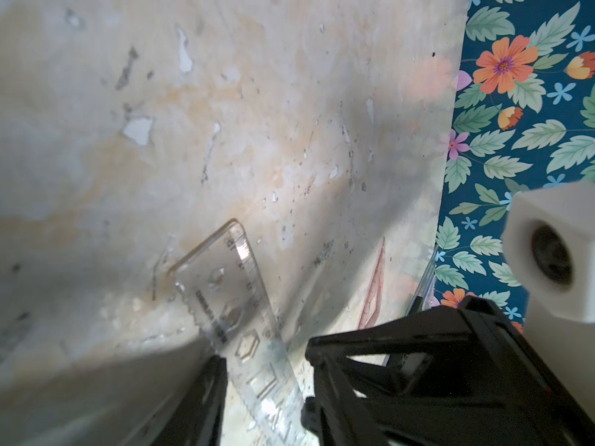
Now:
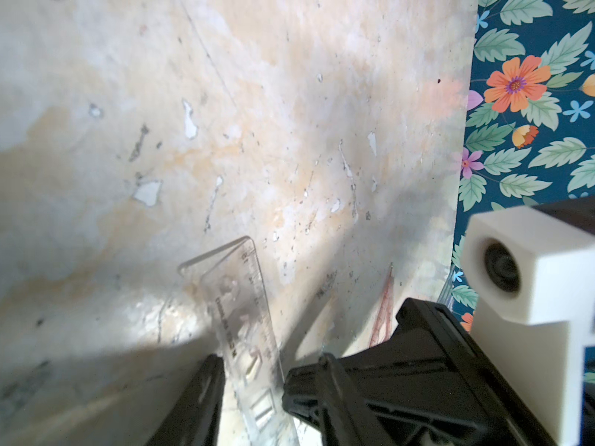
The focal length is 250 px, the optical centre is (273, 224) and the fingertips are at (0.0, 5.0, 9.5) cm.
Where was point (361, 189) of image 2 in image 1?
[358, 157]
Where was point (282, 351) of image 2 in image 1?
[280, 318]
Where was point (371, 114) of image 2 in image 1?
[370, 78]
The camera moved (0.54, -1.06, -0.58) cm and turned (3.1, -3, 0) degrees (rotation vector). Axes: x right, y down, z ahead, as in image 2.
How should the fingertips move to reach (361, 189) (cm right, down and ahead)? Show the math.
Match in image 1: (358, 157)
Lens distortion: small, but non-square pixels can throw off triangulation
Estimated depth ≈ 17.4 cm
Right of the camera ≈ 6.2 cm
Down from the camera ≈ -2.3 cm
From the fingertips = (right, down, depth) - fingertips = (6.2, -2.3, 17.4) - (0.0, 5.0, 9.5) = (6.2, -7.3, 7.9) cm
If I closed now, would that point be between the fingertips? no
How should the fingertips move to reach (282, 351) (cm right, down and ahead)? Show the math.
Match in image 1: (280, 318)
Lens distortion: small, but non-square pixels can throw off triangulation
Estimated depth ≈ 12.9 cm
Right of the camera ≈ 0.5 cm
Down from the camera ≈ 6.1 cm
From the fingertips = (right, down, depth) - fingertips = (0.5, 6.1, 12.9) - (0.0, 5.0, 9.5) = (0.5, 1.1, 3.4) cm
If I closed now, would that point be between the fingertips? no
